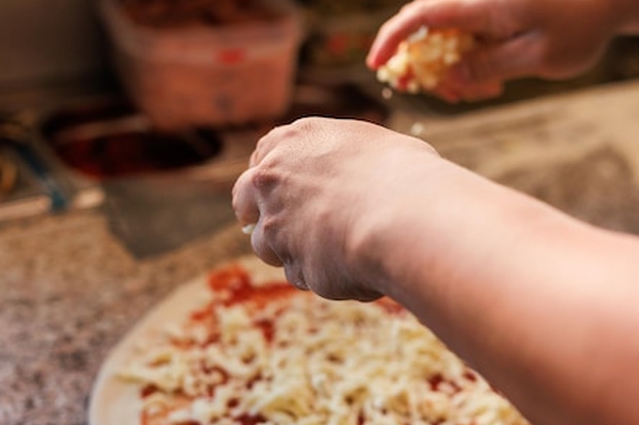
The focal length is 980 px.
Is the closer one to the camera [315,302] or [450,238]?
[450,238]

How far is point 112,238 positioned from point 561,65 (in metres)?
0.52

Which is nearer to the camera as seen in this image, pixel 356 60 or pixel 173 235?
pixel 173 235

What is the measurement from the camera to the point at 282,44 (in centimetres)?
124

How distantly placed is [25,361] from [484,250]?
59cm

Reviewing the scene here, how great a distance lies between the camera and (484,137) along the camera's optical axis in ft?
4.26

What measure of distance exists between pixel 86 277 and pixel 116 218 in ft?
0.33

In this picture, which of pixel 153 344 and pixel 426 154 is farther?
pixel 153 344

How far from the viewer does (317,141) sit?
59 cm

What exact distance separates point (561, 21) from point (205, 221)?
47cm

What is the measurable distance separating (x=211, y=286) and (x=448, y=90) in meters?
0.31

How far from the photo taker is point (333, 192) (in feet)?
1.80

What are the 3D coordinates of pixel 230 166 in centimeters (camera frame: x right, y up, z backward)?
(-11, 6, -120)

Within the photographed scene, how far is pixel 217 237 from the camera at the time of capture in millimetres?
1113

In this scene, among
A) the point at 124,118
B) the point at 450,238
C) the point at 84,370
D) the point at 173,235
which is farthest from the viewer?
the point at 124,118

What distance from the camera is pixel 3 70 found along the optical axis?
4.45ft

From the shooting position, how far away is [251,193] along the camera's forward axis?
609 mm

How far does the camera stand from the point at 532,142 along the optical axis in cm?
128

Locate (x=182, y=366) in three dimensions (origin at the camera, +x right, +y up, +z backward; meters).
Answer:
(-0.12, -0.14, -0.89)

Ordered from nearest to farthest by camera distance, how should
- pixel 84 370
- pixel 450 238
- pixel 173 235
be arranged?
pixel 450 238, pixel 84 370, pixel 173 235

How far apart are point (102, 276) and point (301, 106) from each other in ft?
1.39

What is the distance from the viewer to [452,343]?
493mm

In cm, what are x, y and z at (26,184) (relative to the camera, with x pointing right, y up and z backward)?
(-35, 3, -118)
